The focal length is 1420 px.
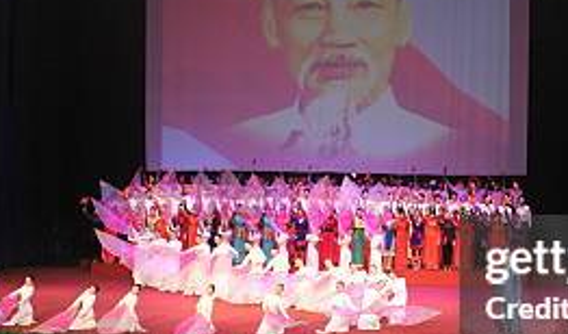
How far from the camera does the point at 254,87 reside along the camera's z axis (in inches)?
1135

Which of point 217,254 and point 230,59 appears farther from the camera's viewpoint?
point 230,59

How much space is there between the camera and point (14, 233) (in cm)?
2882

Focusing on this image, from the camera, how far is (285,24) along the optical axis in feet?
94.5

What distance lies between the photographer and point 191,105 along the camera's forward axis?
95.9 ft

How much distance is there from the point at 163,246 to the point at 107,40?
282 inches

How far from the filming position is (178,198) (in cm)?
2648

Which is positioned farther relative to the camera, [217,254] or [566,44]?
[566,44]

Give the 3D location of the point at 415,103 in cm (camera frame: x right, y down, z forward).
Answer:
(264, -128, 2839)

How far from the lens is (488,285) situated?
21.2 meters

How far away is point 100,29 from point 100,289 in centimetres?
714

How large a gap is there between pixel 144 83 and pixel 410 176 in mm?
6049

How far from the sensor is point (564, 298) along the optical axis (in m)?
21.1

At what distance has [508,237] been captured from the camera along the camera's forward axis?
70.7 ft

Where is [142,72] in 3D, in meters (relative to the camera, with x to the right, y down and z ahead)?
(-3.02, -2.01, 30.34)

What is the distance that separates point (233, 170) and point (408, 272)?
4.58 meters

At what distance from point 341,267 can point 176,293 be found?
3.82 metres

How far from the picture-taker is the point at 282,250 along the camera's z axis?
2319cm

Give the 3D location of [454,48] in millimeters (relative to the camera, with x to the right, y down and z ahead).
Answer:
(3422, -2376, 28375)

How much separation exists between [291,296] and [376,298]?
67.0 inches

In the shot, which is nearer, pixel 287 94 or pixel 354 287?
pixel 354 287
